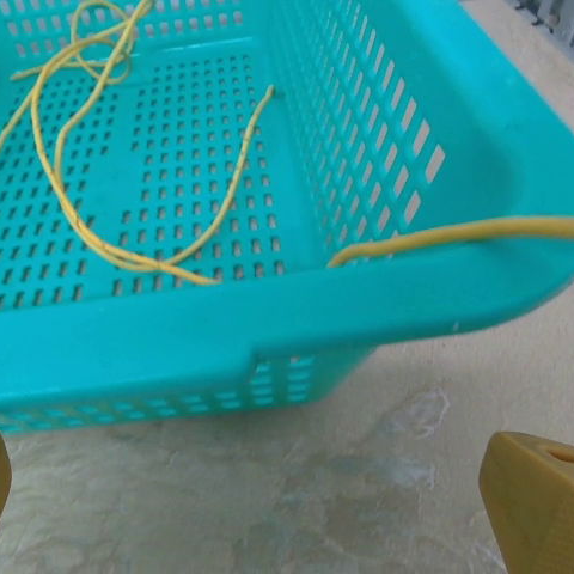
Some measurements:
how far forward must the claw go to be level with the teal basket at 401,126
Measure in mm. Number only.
68
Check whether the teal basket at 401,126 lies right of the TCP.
yes
